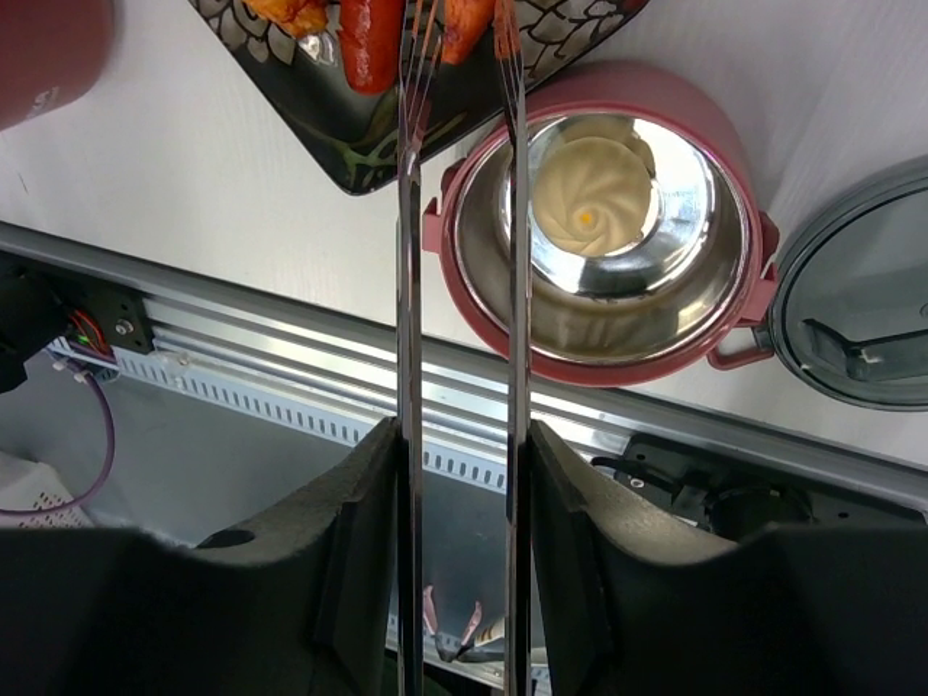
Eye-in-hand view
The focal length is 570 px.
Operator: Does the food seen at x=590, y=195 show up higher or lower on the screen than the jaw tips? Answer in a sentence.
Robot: In the picture, the food seen at x=590, y=195 appears higher than the jaw tips.
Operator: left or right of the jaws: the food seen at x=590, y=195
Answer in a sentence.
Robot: I'd say right.
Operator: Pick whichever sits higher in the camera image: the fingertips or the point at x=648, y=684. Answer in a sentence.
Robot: In the camera image, the fingertips appear higher than the point at x=648, y=684.
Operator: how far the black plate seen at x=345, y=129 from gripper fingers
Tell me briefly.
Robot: About 21.8 cm straight-line.
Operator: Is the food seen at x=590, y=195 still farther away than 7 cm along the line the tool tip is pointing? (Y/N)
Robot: Y
